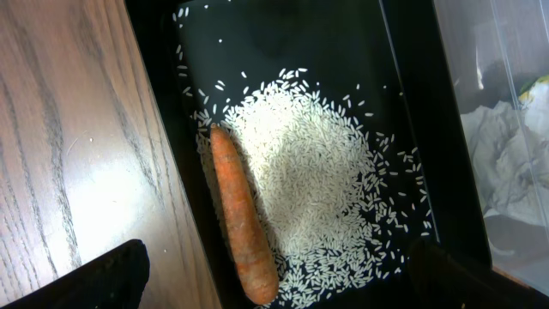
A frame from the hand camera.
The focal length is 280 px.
Operator: Up or down relative to the camera picture to get the arm pointing at the carrot stick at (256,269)?
Robot: down
Operator: Along the approach direction, how far must the gripper still advance to reach the carrot stick? (in inches)
Robot: 2.5
Operator: Do we move right or left to line up with the carrot stick?
Robot: left
